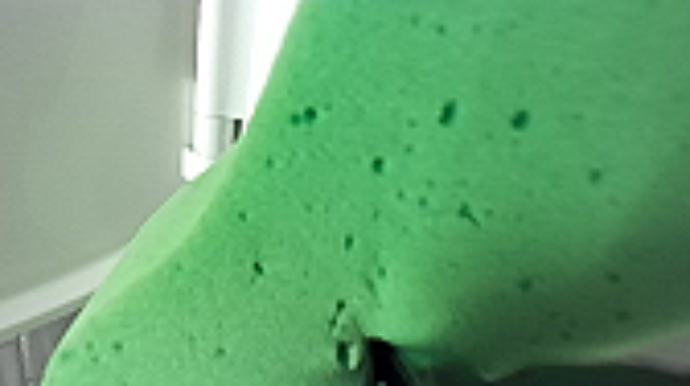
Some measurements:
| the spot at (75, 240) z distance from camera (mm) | 184 |
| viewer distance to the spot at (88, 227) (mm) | 186 |
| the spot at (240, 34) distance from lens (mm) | 170 |
